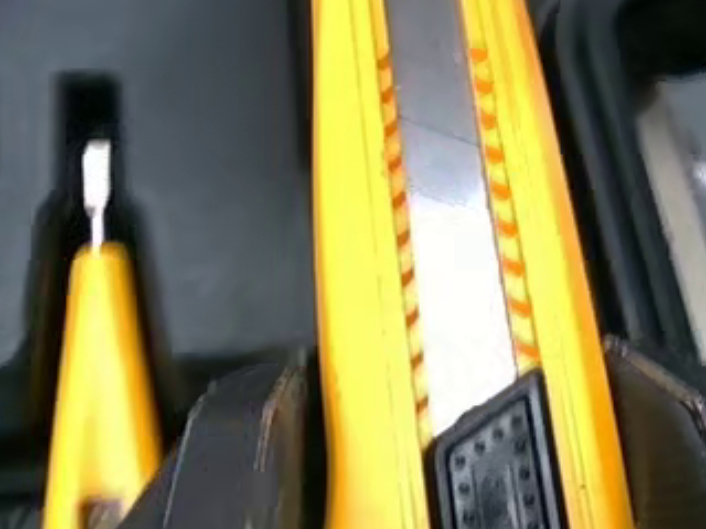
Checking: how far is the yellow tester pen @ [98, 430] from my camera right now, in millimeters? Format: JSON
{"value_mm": 99}
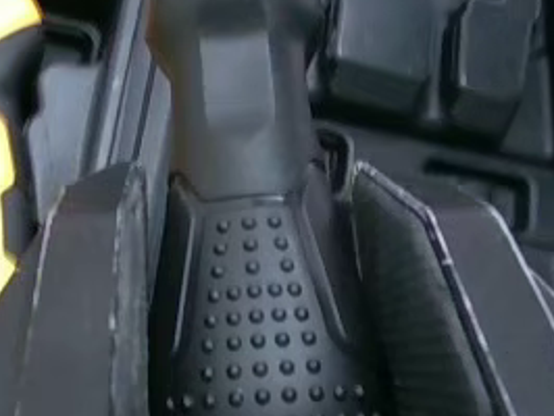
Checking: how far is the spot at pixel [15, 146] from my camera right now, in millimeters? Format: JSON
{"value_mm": 140}
